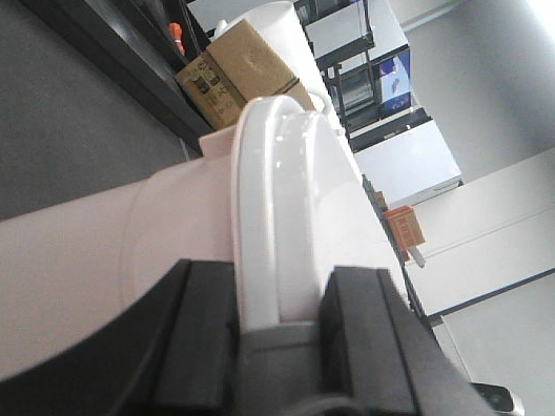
How much distance separates the camera from the spot at (x=230, y=50) (centimetres)? No need to be exact. About 131 cm.
I'd like to know which is nearer the camera: the spot at (x=130, y=333) or the spot at (x=344, y=200). The spot at (x=130, y=333).
Would you say the spot at (x=222, y=100) is behind the spot at (x=229, y=263), depth-wise, from the camera's view? Yes or no? Yes.
From the viewpoint of this shot, is the spot at (x=244, y=327) under 7 cm away? Yes or no? No.
What depth does the camera see the spot at (x=254, y=225) at (centimetres)? No need to be exact. About 11 cm.
